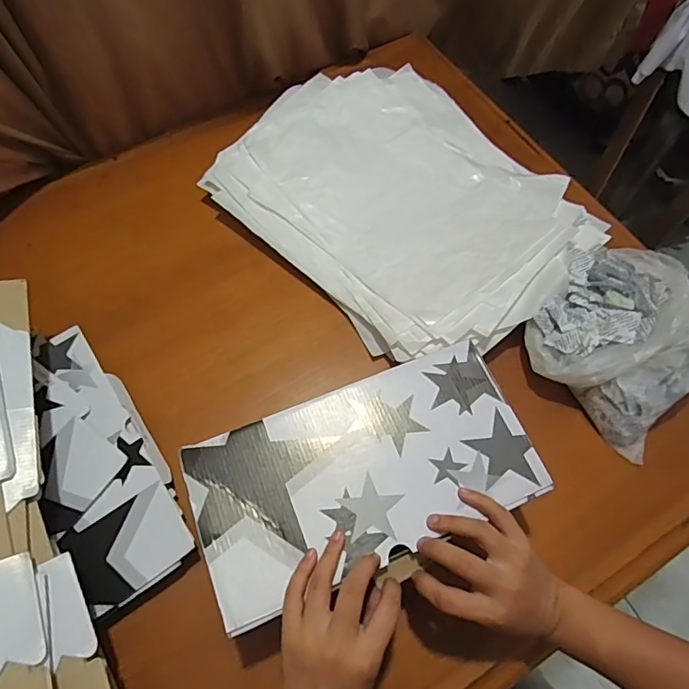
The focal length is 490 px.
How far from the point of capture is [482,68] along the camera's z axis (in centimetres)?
86.6

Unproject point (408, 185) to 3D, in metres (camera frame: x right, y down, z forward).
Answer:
(0.081, -0.200, 0.621)

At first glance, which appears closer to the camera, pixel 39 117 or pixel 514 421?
pixel 514 421

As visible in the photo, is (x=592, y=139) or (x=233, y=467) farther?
(x=592, y=139)

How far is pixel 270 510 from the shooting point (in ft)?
1.298

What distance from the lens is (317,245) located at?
593 mm

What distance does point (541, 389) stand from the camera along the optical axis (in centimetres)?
54.4

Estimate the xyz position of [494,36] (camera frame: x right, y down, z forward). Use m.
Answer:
(0.248, -0.507, 0.813)

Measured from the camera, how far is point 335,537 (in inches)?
15.13

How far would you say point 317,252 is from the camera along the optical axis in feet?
1.936

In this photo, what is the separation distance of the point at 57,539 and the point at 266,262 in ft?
1.172

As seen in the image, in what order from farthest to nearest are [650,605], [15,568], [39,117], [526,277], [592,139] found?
[592,139] → [650,605] → [39,117] → [526,277] → [15,568]

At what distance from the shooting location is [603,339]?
505 millimetres

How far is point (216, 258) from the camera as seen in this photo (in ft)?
2.008

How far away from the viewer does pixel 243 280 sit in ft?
1.954

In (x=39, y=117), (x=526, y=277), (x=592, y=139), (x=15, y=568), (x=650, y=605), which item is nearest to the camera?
(x=15, y=568)

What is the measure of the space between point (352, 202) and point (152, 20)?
31.1 cm

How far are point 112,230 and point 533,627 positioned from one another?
24.61 inches

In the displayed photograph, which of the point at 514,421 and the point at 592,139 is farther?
the point at 592,139

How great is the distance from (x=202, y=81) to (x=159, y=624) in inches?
25.81

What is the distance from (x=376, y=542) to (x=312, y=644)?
0.086m

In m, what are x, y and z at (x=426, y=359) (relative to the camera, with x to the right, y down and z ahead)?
(0.075, 0.014, 0.450)

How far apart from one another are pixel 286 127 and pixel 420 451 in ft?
1.490
